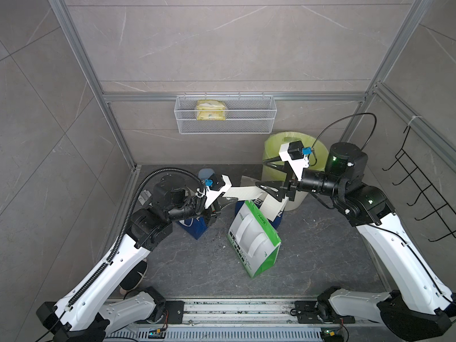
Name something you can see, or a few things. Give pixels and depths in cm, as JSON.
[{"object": "green white paper bag", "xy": [256, 243], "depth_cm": 68.5}, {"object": "white wire mesh basket", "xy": [240, 116], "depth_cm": 90.2}, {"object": "aluminium base rail", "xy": [179, 319], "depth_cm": 73.4}, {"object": "black wire hook rack", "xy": [441, 211], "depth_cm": 65.3}, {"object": "yellow wet wipes pack", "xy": [207, 110], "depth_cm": 88.7}]
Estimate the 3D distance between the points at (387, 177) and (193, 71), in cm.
91.8
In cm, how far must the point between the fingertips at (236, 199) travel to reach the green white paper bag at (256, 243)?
19.6
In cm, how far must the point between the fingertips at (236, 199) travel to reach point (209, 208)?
10.6
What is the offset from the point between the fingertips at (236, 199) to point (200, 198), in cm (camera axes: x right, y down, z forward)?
-9.6, -0.7, -6.0
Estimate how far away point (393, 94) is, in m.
0.81
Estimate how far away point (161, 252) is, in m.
0.90
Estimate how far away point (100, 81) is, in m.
0.90
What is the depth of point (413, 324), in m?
0.39
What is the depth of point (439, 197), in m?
0.64
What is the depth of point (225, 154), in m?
1.19
